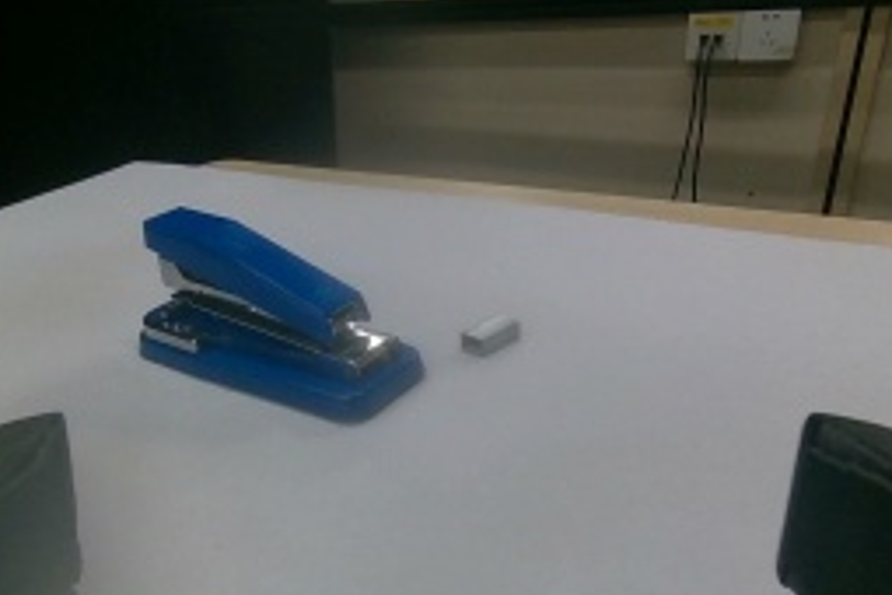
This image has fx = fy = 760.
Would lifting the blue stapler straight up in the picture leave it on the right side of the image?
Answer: No.
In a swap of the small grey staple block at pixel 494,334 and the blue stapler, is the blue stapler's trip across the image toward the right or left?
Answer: Right.
